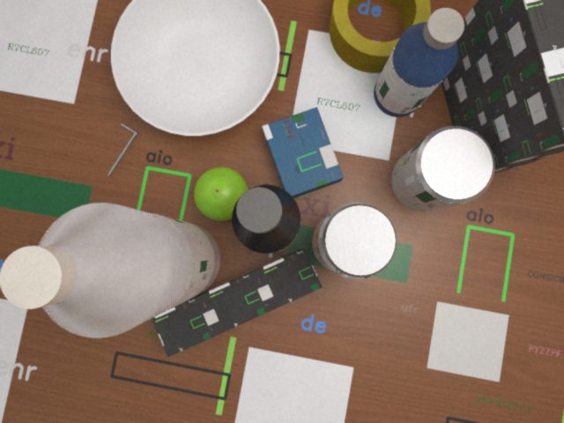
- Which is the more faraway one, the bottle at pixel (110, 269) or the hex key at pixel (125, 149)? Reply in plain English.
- Depth comparison of the bottle at pixel (110, 269) and the hex key at pixel (125, 149): the farther is the hex key.
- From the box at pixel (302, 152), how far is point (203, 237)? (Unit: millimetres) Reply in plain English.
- A string stretched from the box at pixel (302, 152) to point (203, 237) would measure 147 mm.
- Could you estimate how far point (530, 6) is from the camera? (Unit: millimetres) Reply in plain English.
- Point (530, 6) lies at roughly 349 mm from the camera.
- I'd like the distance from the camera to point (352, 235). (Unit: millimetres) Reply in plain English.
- From the lens, point (352, 235) is about 384 mm away.
